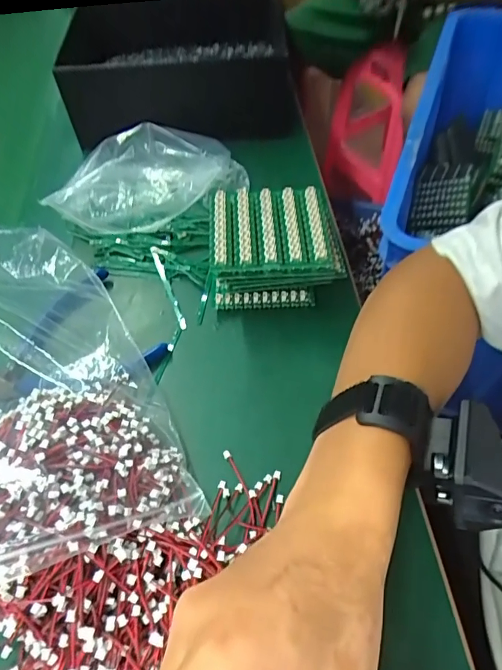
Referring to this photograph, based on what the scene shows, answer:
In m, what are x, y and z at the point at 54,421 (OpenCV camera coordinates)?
(-0.118, 0.052, 0.270)

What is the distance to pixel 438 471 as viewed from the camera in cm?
23.4

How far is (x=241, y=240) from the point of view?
335 mm

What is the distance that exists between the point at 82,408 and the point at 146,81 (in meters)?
0.495

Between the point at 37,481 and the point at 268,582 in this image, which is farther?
the point at 37,481

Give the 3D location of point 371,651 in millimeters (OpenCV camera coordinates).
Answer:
(45, 118, 169)

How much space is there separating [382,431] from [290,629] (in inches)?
3.86

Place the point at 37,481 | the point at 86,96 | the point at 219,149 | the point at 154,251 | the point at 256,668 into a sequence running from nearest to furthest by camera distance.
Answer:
the point at 256,668, the point at 37,481, the point at 154,251, the point at 219,149, the point at 86,96

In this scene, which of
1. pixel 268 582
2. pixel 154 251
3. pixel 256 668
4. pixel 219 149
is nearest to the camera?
pixel 256 668

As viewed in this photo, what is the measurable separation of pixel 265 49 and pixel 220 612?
0.599m

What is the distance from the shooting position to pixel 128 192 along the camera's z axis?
1.411 feet

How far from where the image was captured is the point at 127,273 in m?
0.401

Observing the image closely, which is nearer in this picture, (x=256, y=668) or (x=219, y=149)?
(x=256, y=668)

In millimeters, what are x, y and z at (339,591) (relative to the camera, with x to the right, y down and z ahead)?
(34, 98, 173)

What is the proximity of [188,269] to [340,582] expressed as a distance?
0.279 m

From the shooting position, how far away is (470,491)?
0.211 meters

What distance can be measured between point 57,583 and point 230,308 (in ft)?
0.711

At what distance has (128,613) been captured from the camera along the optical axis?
0.234 m

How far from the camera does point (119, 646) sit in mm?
227

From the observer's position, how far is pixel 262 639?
0.152m

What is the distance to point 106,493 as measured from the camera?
0.840 feet

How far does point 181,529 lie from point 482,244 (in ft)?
0.853

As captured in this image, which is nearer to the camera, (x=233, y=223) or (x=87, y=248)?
(x=233, y=223)
